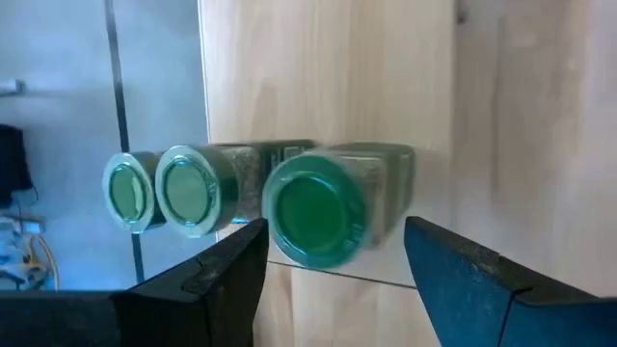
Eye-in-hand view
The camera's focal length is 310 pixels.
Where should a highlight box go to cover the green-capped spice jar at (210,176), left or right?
Left.
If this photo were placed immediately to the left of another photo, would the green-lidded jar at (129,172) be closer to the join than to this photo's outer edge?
No.
